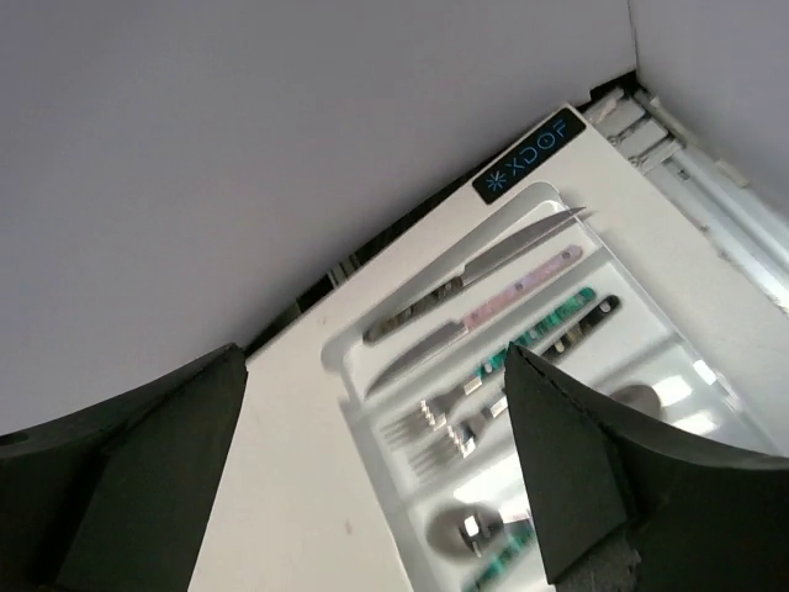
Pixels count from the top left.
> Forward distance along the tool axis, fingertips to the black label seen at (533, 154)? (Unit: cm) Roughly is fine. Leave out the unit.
30
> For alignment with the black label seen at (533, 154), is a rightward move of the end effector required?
yes
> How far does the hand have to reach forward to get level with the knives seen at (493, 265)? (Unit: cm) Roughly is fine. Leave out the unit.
22
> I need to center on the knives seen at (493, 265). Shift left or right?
right
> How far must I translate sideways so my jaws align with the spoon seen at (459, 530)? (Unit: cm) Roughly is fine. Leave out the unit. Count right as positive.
6
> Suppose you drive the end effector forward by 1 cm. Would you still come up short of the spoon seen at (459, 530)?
yes
